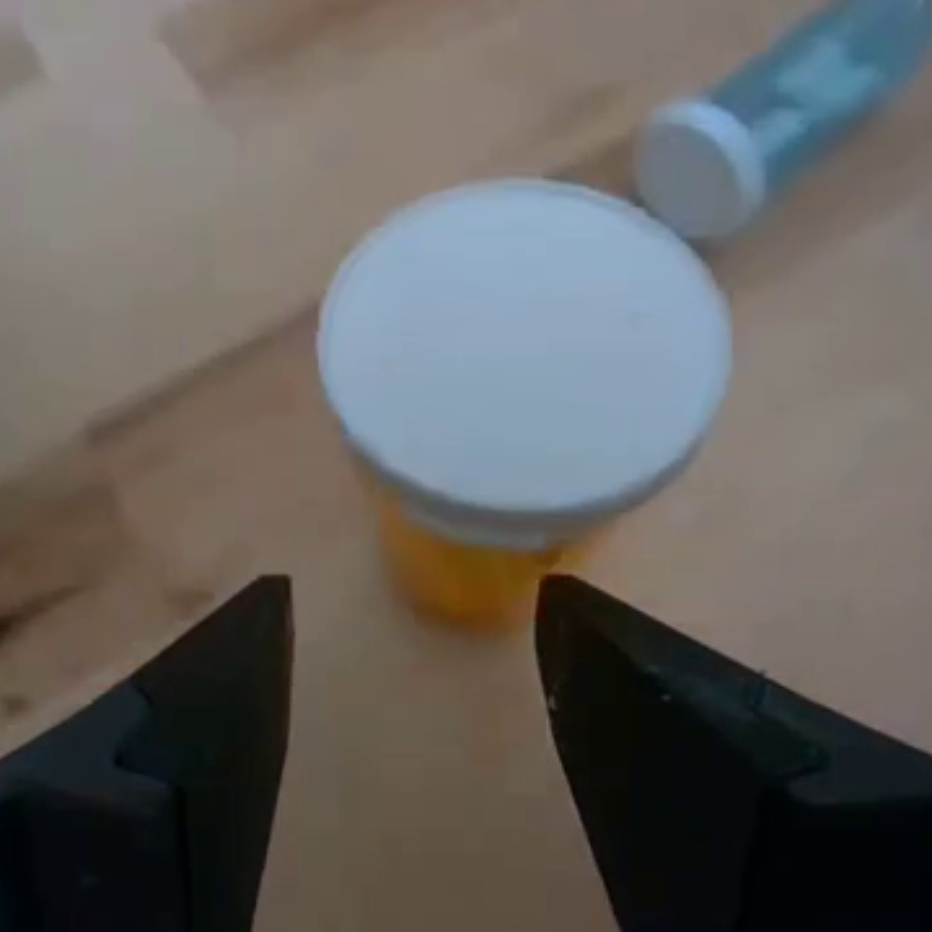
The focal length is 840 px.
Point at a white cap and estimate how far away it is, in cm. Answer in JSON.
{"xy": [529, 389], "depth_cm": 9.5}
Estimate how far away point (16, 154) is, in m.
0.201
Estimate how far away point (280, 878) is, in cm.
14.6
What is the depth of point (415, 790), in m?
0.149
